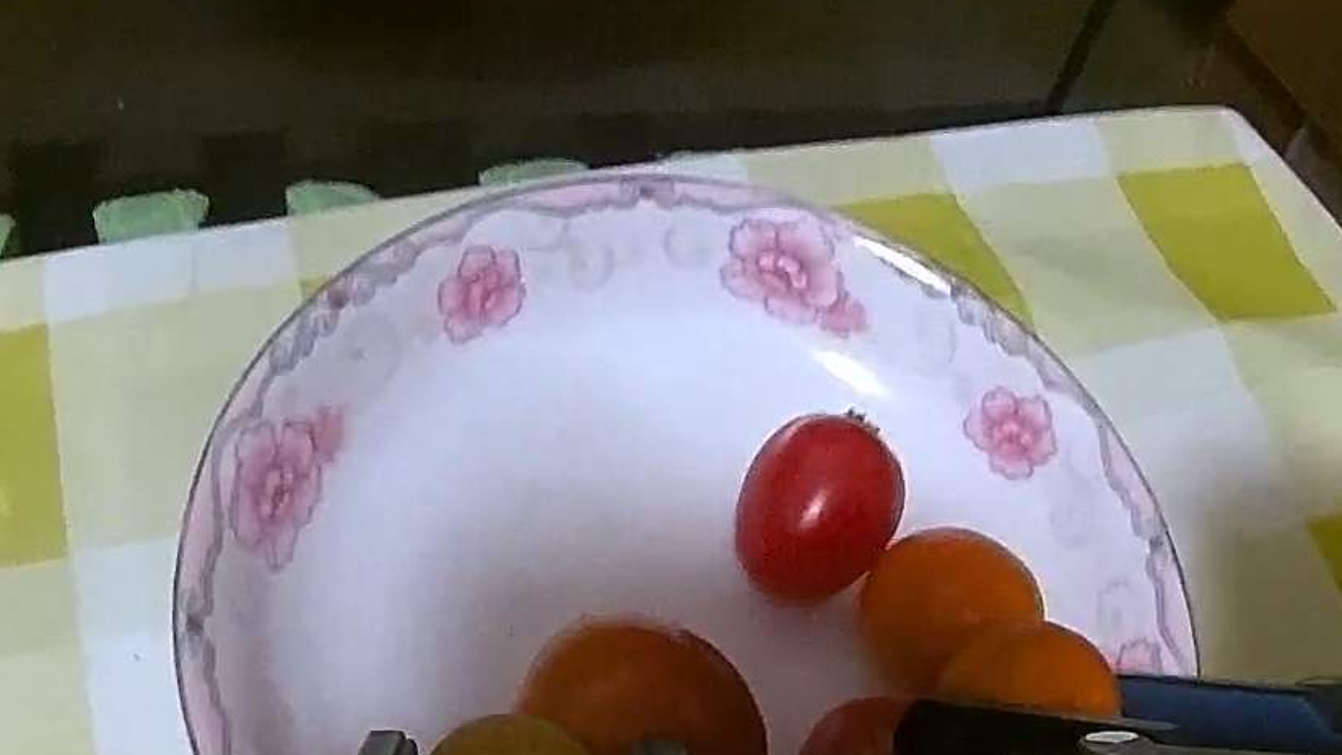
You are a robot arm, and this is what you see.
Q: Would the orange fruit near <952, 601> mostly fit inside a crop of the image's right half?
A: yes
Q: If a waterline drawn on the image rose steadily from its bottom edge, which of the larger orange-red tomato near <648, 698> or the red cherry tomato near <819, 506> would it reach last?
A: the red cherry tomato
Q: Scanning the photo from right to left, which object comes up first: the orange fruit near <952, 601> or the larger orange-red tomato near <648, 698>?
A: the orange fruit
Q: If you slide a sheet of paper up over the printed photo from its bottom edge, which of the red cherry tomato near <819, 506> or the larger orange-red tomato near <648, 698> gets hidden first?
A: the larger orange-red tomato
